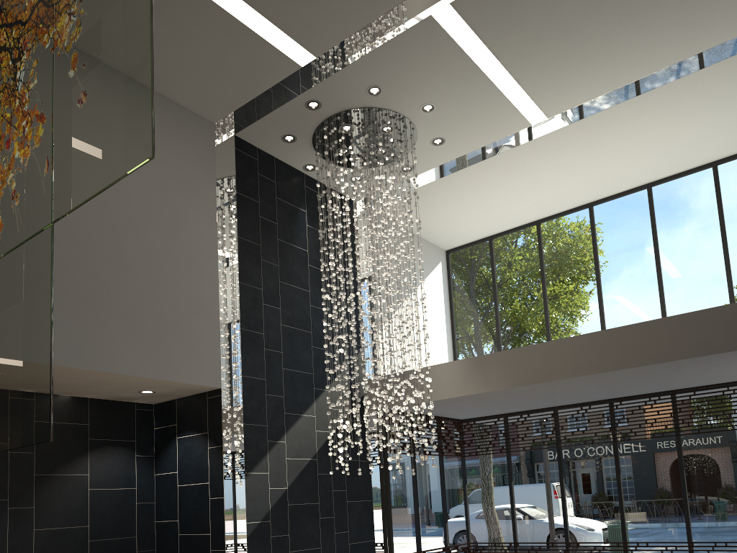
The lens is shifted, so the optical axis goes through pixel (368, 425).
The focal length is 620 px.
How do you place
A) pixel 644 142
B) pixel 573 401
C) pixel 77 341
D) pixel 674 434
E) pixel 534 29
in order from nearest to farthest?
pixel 77 341
pixel 534 29
pixel 644 142
pixel 674 434
pixel 573 401

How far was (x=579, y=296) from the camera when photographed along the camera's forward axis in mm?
9803

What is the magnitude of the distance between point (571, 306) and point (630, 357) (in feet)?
10.0

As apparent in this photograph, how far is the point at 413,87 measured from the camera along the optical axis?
6.80 meters

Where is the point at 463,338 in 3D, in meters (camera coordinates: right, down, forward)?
(1.70, -1.56, 11.04)

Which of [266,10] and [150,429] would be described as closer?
[266,10]

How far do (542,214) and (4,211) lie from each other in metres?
9.60

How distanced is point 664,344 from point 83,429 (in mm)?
6494

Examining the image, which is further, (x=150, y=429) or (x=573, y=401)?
(x=573, y=401)

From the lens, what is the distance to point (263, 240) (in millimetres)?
7666

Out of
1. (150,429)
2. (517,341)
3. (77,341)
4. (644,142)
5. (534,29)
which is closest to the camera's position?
(77,341)

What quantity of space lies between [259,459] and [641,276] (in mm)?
6281

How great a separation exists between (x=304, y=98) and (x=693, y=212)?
18.8ft

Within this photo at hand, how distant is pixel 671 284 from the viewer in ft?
29.5

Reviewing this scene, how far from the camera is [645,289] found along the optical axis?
30.2ft

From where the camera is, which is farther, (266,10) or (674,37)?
(674,37)

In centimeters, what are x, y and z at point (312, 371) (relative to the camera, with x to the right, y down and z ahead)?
(-74, -70, 808)

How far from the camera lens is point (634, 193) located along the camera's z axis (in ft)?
30.8

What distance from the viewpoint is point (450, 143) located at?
26.0 ft

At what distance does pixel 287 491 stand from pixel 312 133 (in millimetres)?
4354

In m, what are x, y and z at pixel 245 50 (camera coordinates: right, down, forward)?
(-1.22, -3.69, 6.12)

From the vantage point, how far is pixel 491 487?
10.5 metres

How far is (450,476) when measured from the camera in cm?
1054
